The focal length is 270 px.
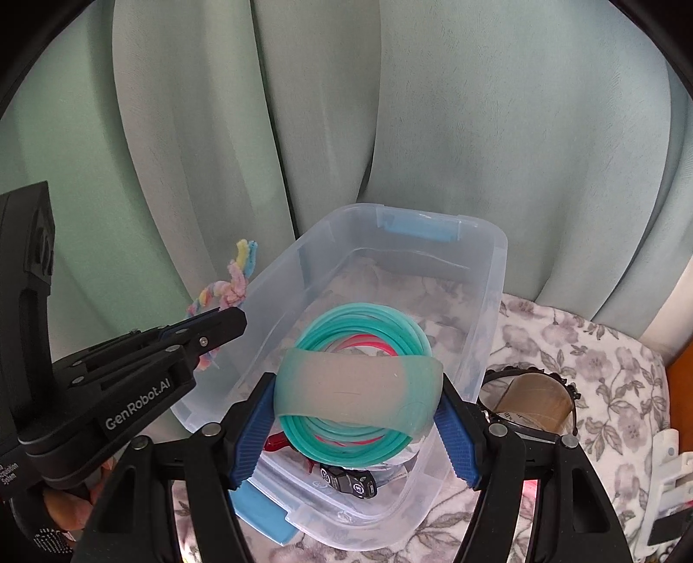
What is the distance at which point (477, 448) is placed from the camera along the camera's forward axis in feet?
0.20

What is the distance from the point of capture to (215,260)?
11.59 inches

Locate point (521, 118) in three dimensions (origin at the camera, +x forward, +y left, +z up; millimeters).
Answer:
(173, -171, 184)

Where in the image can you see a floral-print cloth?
(585,347)

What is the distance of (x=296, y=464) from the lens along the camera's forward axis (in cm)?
23.5

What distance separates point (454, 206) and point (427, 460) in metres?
0.28

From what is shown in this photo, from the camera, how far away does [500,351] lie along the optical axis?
11.62 inches

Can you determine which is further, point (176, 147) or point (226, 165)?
point (226, 165)

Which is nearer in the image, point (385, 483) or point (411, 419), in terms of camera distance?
point (411, 419)

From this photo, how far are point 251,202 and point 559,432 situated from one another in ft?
1.38

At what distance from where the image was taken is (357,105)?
10.16 inches

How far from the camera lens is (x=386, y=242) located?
1.111 feet

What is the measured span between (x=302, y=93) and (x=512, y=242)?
12.64 inches

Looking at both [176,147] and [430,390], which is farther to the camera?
[176,147]

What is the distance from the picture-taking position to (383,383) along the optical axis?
3.57 inches

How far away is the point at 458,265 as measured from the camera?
300 millimetres

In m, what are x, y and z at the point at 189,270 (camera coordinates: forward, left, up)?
(0.272, 0.189, 0.040)

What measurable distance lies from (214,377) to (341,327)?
18.0 cm
